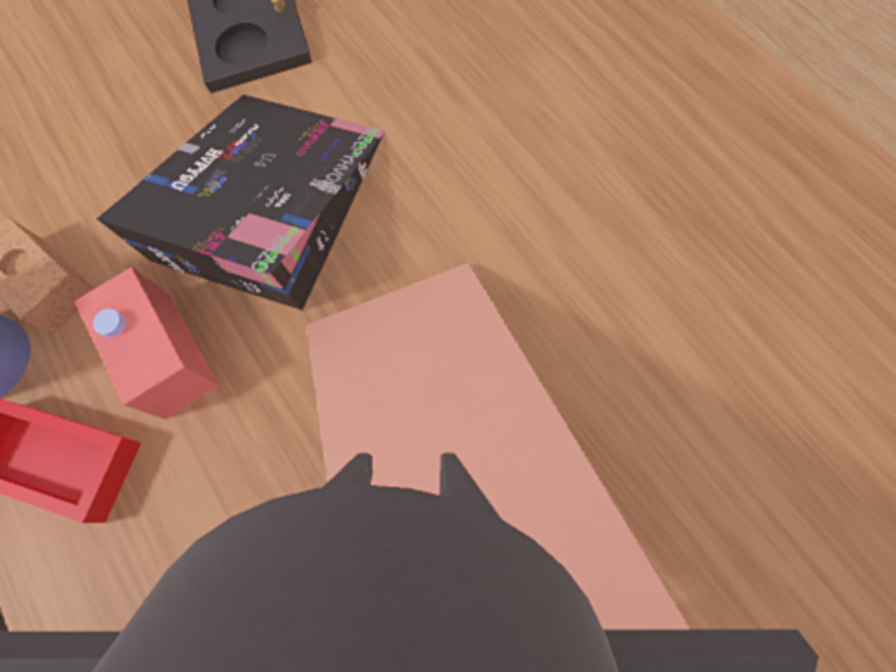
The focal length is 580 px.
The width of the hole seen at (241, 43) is 0.038 meters.
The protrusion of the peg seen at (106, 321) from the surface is 0.006 meters.
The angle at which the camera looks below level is 71 deg.
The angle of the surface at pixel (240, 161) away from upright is 69 deg.
